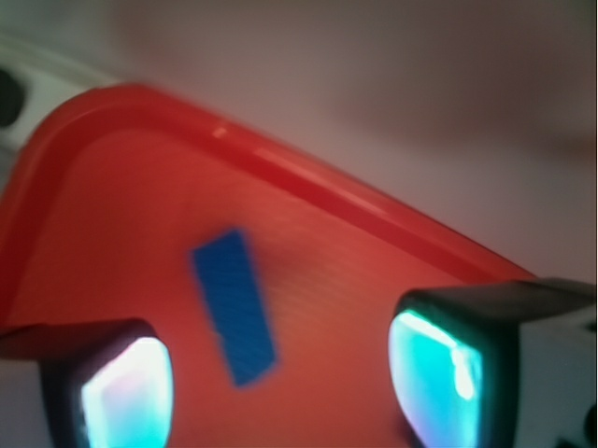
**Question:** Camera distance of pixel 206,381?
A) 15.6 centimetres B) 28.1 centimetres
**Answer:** A

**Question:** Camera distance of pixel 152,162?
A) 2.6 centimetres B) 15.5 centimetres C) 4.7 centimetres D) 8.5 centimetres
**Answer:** B

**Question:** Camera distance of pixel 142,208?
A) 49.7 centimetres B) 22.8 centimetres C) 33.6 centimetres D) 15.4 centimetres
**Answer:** D

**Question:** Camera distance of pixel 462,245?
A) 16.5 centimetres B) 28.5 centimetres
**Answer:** A

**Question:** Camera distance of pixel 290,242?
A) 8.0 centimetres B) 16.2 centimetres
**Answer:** B

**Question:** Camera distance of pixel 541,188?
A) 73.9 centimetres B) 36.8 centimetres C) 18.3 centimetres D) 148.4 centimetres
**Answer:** C

